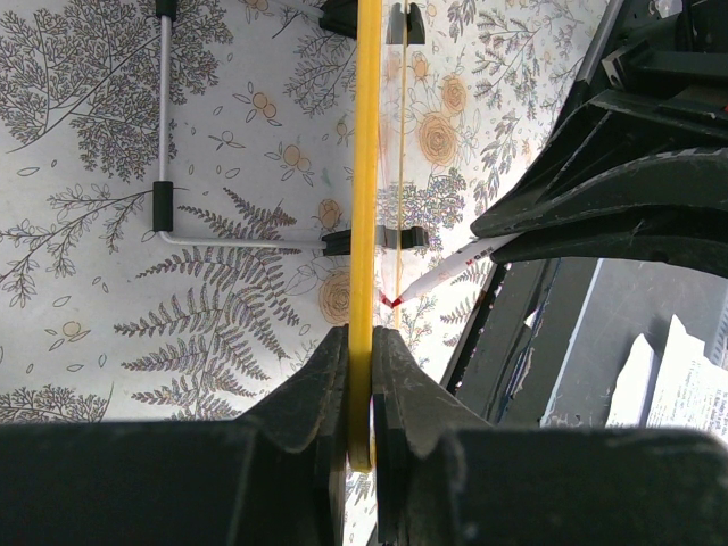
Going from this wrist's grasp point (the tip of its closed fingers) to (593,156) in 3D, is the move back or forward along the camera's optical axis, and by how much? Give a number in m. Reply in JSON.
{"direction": "forward", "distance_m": 0.059}

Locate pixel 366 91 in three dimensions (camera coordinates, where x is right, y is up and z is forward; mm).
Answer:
(1, 42, 113)

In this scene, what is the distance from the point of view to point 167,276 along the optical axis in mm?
266

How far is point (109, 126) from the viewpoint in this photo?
0.249 m

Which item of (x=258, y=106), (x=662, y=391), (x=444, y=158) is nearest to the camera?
(x=258, y=106)

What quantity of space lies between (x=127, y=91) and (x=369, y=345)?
0.215m

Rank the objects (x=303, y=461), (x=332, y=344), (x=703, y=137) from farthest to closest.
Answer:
(x=703, y=137) > (x=332, y=344) > (x=303, y=461)

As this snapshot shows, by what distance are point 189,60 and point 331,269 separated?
147mm

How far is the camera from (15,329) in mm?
228

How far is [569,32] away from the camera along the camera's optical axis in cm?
47.9

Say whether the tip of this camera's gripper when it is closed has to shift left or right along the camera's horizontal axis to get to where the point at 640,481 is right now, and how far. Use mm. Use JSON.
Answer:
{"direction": "right", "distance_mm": 17}

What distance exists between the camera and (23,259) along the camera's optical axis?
22.9 centimetres

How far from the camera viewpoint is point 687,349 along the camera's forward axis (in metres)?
0.615

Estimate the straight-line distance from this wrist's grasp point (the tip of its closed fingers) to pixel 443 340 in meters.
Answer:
0.248

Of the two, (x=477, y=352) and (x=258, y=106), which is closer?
(x=258, y=106)

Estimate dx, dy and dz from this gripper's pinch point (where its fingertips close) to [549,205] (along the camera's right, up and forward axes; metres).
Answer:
(0.077, 0.049, 0.055)

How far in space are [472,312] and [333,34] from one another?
0.235 meters

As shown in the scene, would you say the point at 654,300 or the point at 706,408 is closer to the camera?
the point at 654,300

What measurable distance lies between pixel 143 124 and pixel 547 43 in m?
0.379

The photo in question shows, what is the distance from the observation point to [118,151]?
9.89 inches

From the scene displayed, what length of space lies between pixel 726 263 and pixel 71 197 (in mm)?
281

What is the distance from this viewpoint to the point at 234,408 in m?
0.288

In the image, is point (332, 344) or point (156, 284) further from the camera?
point (156, 284)

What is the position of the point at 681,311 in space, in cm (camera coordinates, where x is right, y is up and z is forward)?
(42.1, -5.0, 63.2)

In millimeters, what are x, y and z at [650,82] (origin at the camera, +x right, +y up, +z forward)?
(115, 77, 193)

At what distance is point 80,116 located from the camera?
0.791 feet

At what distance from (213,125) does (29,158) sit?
0.091 m
